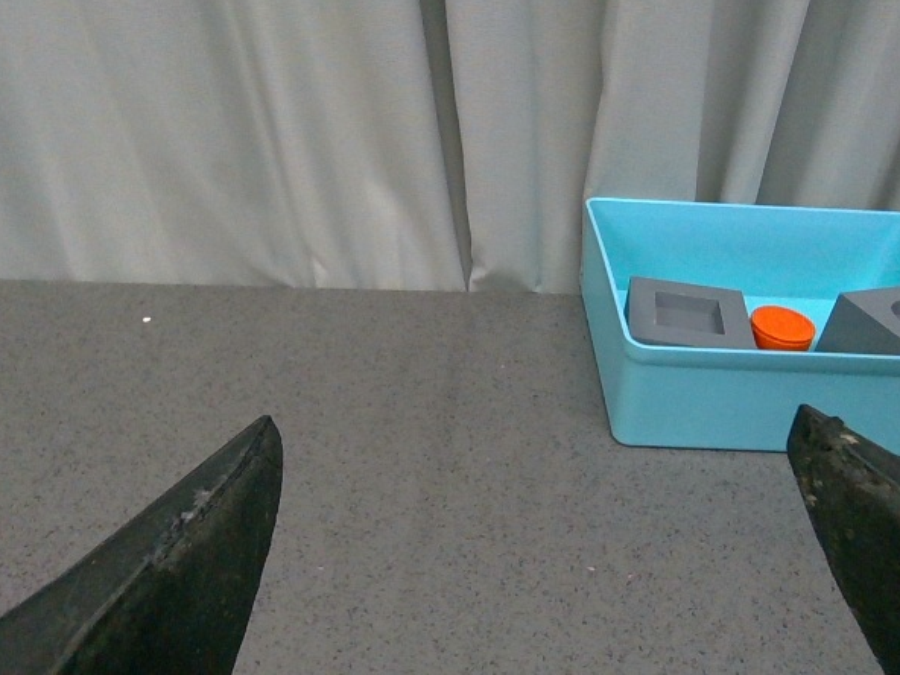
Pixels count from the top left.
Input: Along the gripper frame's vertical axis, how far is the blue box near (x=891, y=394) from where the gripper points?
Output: 0.185 metres down
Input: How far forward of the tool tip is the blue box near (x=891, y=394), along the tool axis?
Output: 0.254 metres
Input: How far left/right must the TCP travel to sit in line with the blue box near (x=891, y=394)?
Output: 0.280 metres to the right
